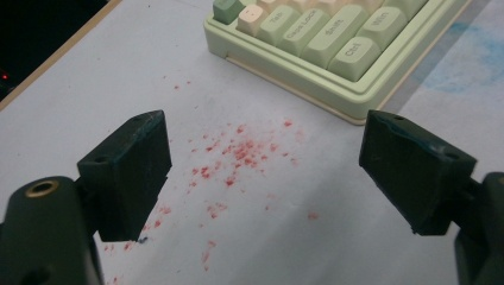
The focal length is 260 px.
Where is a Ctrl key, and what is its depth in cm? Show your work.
Location: (356, 57)
Edge pixels: (340, 75), (370, 40)
Size in the image = sqrt((370 - 340)**2 + (75 - 40)**2) = 46 px
Real size ~ 2.2 cm
Depth = focal length * real size / size in the image = 260 * 2.2 / 46 = 12.4 cm
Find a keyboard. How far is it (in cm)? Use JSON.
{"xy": [338, 50], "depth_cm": 13.9}
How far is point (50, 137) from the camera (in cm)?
25.6
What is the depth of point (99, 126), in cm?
23.4
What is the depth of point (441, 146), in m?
0.072
